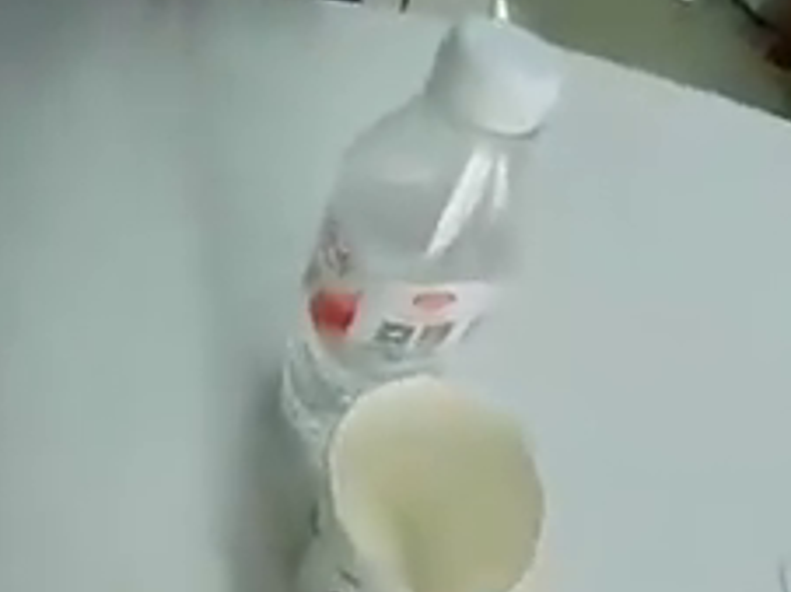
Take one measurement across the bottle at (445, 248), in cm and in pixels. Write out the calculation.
Physical size ≈ 5.8 cm
Opposite edges: (325, 211), (513, 270)
Size in pixels = √((513 − 325)² + (270 − 211)²) = 197 px
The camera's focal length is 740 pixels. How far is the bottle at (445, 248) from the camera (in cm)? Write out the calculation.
Depth = focal length × physical size / size in pixels = 740 × 5.8 / 197 = 21.8 cm
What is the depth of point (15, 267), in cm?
30.8
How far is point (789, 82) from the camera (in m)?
2.79
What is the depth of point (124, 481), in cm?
26.7
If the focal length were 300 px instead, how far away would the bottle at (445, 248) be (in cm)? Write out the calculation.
Depth = focal length × physical size / size in pixels = 300 × 5.8 / 197 = 8.8 cm
